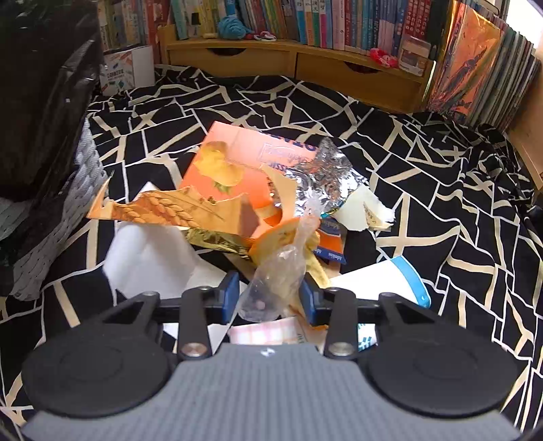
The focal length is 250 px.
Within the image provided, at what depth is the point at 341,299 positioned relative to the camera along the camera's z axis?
8.5cm

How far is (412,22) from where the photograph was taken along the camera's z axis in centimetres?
29.8

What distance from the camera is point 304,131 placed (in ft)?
1.056

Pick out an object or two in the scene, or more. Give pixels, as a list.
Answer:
- clear wrapper (278,271)

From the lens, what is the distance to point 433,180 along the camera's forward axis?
27.6 cm

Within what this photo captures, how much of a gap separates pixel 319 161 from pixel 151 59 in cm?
42.7

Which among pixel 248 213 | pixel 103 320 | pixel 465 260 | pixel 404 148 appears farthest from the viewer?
pixel 404 148

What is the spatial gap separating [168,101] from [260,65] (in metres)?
0.171

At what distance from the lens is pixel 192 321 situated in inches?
2.77

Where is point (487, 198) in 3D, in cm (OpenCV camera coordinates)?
(30.3, -2.7, 25.5)

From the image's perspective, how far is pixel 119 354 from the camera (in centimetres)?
4.8

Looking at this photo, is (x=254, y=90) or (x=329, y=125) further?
(x=254, y=90)

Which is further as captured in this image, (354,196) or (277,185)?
(354,196)

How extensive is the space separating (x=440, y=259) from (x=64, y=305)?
1.090 ft

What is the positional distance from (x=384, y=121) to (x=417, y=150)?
0.219 ft

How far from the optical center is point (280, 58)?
14.86 inches

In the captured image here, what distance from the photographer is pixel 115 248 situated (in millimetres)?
135

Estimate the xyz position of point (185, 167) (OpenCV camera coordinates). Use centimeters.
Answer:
(-8.5, -5.2, 24.5)
